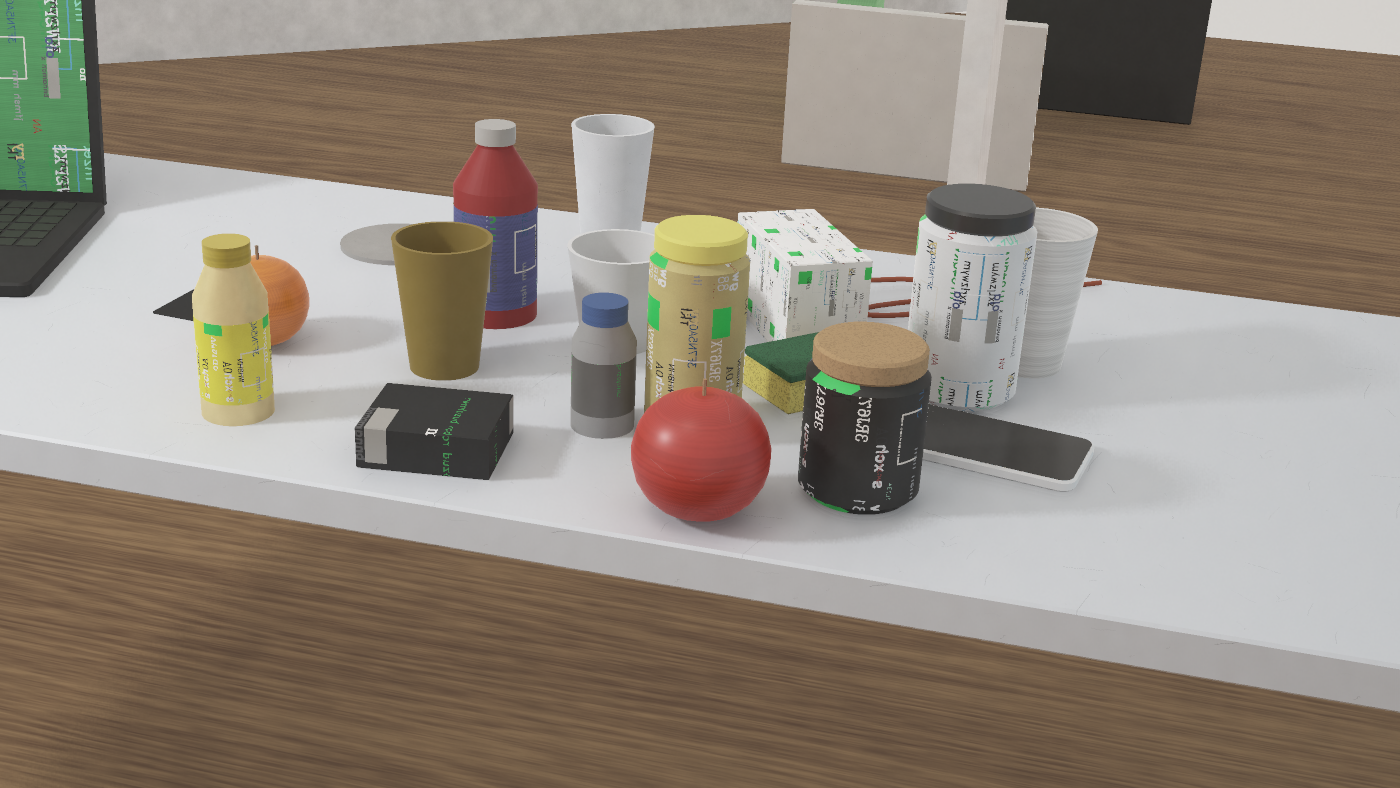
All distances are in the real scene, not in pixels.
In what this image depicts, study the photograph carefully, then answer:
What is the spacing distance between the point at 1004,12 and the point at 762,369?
2054 millimetres

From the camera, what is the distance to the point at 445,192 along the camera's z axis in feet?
11.622

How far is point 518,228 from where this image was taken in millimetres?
1238

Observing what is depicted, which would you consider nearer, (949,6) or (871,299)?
(871,299)

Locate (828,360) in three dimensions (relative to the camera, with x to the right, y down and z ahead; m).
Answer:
(0.076, -0.020, 0.990)

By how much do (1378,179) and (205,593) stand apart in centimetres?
303.2

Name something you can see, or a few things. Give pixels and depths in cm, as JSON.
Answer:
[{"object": "bottle", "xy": [506, 213], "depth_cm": 122.8}, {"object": "cup", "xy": [443, 295], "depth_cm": 114.0}]

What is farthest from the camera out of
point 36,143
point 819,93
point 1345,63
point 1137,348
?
point 1345,63

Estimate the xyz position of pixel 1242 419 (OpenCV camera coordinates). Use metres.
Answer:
(0.383, 0.018, 1.177)

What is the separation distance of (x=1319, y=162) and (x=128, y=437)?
360.1 cm

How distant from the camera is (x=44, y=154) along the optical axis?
1.439m

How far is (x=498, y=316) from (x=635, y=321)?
0.114 m

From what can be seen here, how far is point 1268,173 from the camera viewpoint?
13.032 ft

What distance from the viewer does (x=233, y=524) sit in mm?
2207

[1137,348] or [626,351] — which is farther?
[1137,348]

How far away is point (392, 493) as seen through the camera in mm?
1018

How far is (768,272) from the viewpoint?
4.099 ft

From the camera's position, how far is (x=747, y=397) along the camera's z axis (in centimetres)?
117.2
